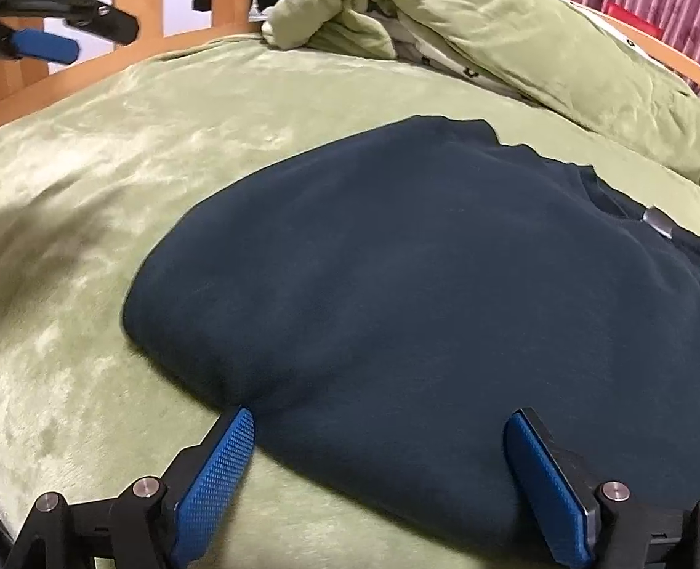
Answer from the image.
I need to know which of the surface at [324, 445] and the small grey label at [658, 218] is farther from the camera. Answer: the small grey label at [658, 218]
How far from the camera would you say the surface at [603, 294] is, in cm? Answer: The camera is 14.7 cm from the surface at [603, 294].
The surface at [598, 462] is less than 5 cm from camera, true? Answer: no
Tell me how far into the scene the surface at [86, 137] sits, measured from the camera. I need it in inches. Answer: 12.2 in.
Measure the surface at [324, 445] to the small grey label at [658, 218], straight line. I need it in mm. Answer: Around 364 mm.
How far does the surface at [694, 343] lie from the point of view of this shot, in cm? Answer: That's 12.9 cm.
